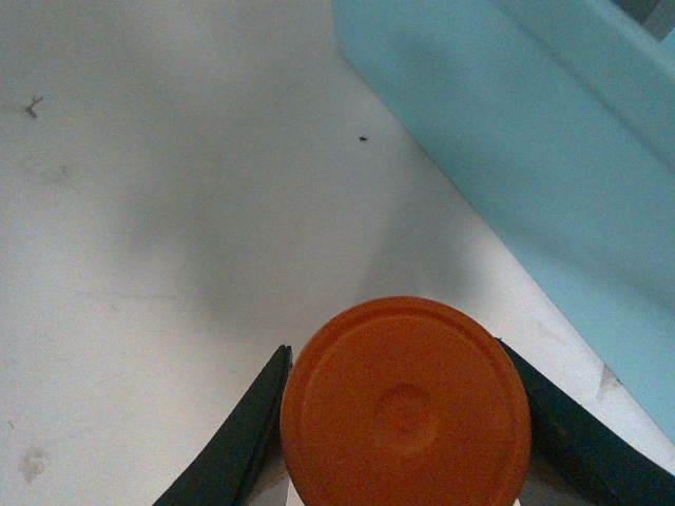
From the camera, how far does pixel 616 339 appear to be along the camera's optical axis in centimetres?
13.8

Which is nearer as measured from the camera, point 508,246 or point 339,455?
point 339,455

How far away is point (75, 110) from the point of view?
19.6 cm

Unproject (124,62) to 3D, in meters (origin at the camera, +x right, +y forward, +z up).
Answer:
(-0.105, 0.205, 0.096)

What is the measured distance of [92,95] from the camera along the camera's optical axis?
0.198m

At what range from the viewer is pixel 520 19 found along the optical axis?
94 mm

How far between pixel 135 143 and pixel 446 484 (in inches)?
7.29

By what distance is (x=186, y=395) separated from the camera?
0.155 m

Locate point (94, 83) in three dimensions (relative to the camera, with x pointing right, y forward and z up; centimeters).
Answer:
(-11.7, 20.1, 8.4)

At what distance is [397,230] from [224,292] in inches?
2.95

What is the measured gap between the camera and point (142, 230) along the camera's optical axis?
17.5cm

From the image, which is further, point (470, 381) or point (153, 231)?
point (153, 231)

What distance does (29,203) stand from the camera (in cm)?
17.9

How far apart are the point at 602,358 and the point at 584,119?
9.9 cm

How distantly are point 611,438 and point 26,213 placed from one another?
21.5 centimetres

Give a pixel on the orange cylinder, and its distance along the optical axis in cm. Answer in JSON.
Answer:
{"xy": [406, 409], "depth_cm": 7.5}

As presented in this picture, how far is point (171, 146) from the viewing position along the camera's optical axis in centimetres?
18.8

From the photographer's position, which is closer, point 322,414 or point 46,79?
point 322,414
